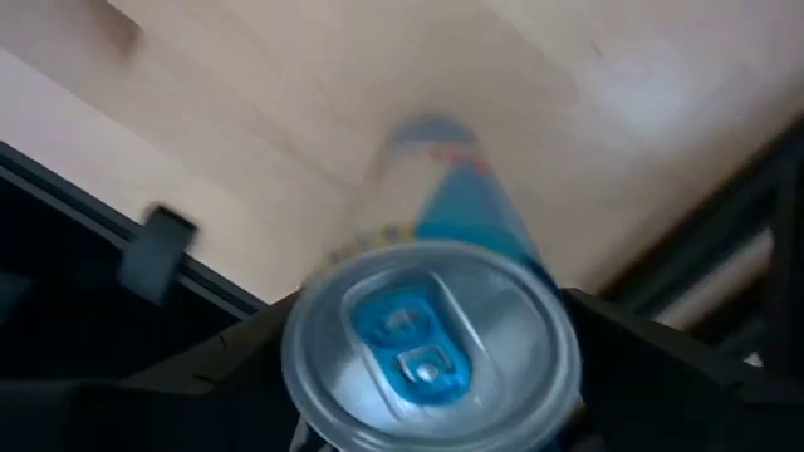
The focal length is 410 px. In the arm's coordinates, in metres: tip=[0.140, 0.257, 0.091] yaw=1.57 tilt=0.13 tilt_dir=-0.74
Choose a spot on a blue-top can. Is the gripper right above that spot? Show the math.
Blue-top can: pixel (427, 339)
Where the gripper would land: (444, 297)
Error right in the image ≈ -0.004 m
Error up in the image ≈ 0.003 m
Image right, in the arm's axes = (cos(yaw), sin(yaw)) = (cos(1.57), sin(1.57)) = (0.001, 1.000)
Image up, in the arm's axes = (-sin(yaw), cos(yaw)) = (-1.000, 0.001)
Move = error right * image right + error up * image up = -0.004 * (0.001, 1.000) + 0.003 * (-1.000, 0.001) = (-0.003, -0.004) m
Target = tip + move = (0.140, 0.257) + (-0.003, -0.004) = (0.137, 0.253) m
Length of the move = sqrt((-0.003)^2 + (-0.004)^2) = 0.005 m
Lined up (within 0.02 m)? 0.005 < 0.02, so yes
